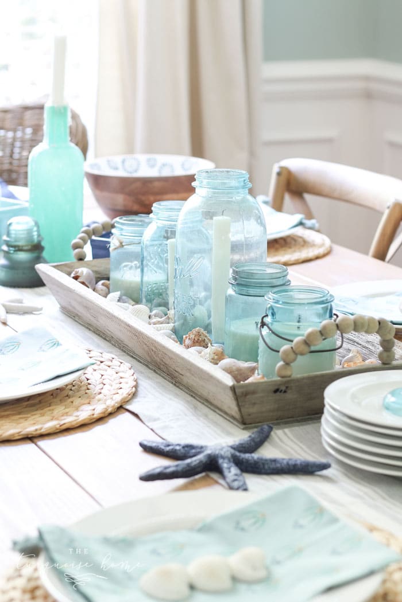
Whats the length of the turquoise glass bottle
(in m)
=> approx. 0.3 metres
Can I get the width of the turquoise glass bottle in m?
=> approx. 0.1 metres
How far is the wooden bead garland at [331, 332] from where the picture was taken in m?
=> approx. 1.5 metres
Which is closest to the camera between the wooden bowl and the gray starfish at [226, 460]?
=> the gray starfish
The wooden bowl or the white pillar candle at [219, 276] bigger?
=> the wooden bowl
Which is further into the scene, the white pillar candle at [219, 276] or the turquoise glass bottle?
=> the turquoise glass bottle
